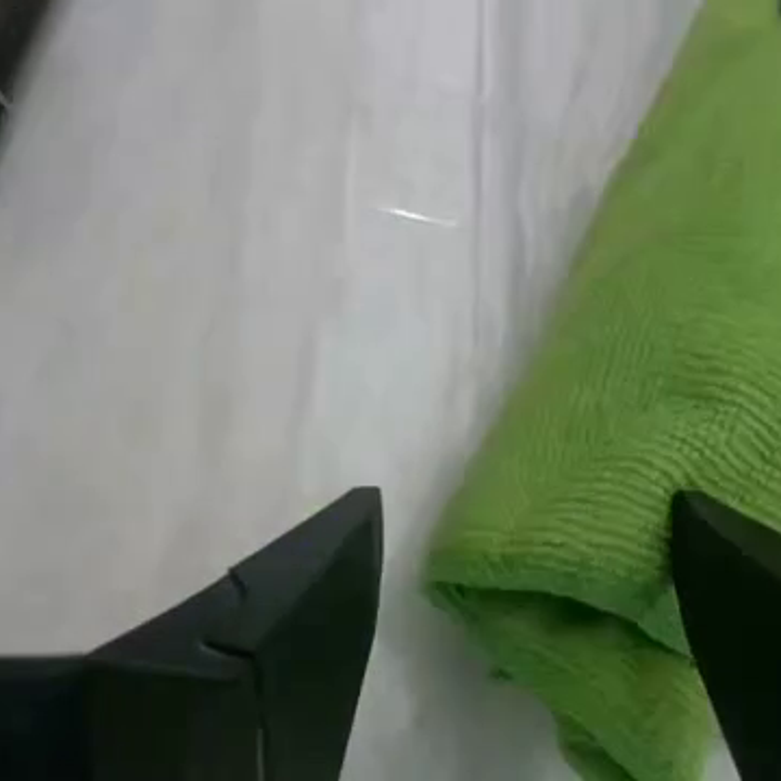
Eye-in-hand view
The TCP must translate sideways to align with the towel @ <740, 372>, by 1.4 in to the right.
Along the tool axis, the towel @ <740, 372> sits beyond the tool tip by 0.7 in.
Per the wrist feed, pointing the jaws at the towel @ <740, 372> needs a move up.
